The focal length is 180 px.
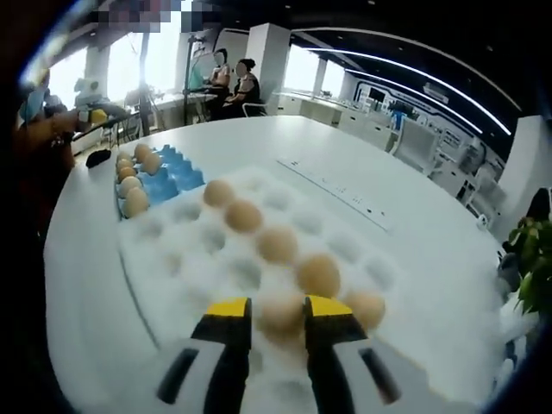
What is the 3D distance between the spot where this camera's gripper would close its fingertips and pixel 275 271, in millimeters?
32

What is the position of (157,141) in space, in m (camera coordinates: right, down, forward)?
(-0.382, -0.221, 0.445)

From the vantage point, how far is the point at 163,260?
146 millimetres

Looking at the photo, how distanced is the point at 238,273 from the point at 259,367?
8.4cm

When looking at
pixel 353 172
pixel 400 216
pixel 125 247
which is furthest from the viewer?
pixel 353 172

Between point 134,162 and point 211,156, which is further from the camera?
point 211,156

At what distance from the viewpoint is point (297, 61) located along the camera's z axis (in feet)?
13.585

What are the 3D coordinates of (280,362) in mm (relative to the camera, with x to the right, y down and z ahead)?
(1, 109, 98)

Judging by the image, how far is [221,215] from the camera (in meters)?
0.201

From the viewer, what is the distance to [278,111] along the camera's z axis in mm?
3177

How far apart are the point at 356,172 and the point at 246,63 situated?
2.151 metres

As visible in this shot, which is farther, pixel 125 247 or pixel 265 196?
pixel 265 196

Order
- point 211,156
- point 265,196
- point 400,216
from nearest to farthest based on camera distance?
point 265,196 → point 400,216 → point 211,156

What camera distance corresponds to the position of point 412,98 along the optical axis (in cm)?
442.9

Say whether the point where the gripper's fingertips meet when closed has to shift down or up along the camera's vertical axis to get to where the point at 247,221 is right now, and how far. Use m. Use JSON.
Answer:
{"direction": "up", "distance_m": 0.046}

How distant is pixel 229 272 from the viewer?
0.496 ft

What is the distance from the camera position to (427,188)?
1.652ft

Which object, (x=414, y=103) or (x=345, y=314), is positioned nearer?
(x=345, y=314)

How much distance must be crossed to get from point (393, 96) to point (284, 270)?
797.5cm

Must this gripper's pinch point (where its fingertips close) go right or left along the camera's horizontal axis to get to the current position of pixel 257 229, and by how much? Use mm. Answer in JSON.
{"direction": "left", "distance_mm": 34}

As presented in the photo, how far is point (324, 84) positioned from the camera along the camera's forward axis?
17.423ft

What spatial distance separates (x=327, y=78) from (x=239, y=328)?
734.4cm

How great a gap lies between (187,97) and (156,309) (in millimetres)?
1924

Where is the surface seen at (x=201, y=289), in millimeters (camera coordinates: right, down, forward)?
(-66, 65, 134)

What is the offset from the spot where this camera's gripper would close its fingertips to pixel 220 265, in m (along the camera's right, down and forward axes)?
(-0.065, -0.007, 0.028)

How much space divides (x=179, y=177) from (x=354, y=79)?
326.01 inches

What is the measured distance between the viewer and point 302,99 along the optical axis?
262.7cm
